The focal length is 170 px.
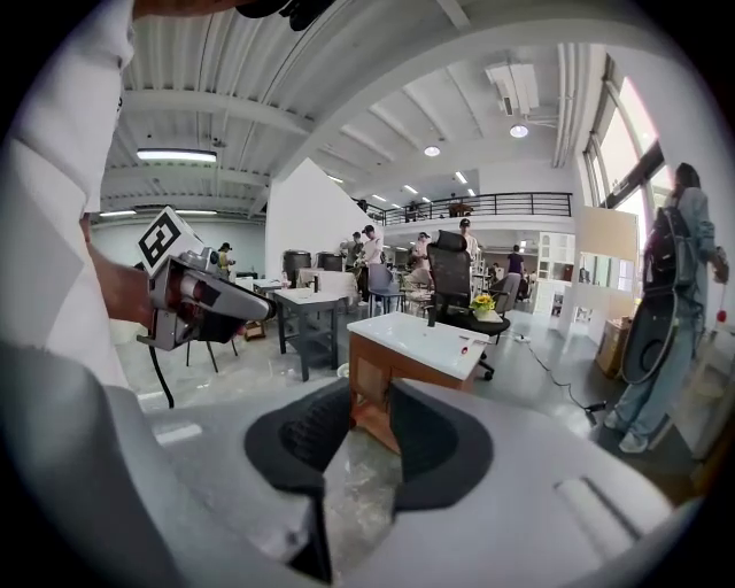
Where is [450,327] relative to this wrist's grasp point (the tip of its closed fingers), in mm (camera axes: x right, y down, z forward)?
(467, 131, 793)

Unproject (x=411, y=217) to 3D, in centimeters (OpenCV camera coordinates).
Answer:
(201.9, -354.5, 745.4)

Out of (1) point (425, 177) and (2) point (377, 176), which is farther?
(2) point (377, 176)

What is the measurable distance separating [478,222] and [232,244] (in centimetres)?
838.5

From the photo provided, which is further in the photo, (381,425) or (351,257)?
(351,257)

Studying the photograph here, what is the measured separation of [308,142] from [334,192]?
110.82 inches

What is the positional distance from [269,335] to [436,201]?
297.02 inches

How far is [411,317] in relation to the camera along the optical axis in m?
1.086

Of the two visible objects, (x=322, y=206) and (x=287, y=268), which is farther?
(x=322, y=206)

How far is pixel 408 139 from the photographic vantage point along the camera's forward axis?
16.528 ft

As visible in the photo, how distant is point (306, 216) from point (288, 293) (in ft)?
9.246

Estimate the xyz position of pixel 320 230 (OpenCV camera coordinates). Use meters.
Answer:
(-1.195, -1.649, 4.201)

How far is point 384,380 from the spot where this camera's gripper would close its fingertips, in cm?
75.7

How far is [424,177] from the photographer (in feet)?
20.064

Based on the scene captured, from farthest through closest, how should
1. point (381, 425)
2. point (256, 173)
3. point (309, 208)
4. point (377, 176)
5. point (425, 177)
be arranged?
point (377, 176), point (425, 177), point (309, 208), point (256, 173), point (381, 425)

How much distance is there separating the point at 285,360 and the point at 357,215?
15.655ft

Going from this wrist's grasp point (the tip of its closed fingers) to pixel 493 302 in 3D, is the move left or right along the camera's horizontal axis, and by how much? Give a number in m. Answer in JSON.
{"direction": "right", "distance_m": 0.963}

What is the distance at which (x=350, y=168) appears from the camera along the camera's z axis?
6.849 m

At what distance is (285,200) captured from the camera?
320.7 centimetres

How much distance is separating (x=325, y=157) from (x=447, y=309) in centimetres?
783.2

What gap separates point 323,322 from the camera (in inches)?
78.38

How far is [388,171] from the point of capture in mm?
6898

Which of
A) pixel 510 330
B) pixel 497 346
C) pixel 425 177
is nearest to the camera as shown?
pixel 497 346

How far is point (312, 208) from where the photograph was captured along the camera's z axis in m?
3.896

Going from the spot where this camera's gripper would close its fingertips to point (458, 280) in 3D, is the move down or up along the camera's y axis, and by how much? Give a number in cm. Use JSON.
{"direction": "up", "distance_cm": 18.0}

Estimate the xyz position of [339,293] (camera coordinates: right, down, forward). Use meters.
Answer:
(-0.421, -0.018, 2.542)

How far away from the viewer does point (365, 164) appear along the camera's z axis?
671.4 cm
